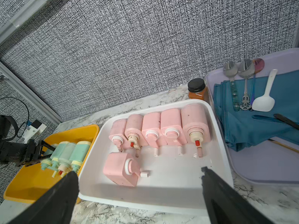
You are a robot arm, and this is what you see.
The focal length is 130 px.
<question>How far should the hand move laterally to line up with the brown-filled spice jar at pixel <197, 89>?
A: left 15cm
B: right 15cm</question>
<answer>B: right 15cm</answer>
<question>Along the gripper's pointing direction, how far is the fingertip plane from the brown-filled spice jar at pixel <197, 89>?
A: 26cm
B: 42cm</question>
<answer>A: 26cm</answer>
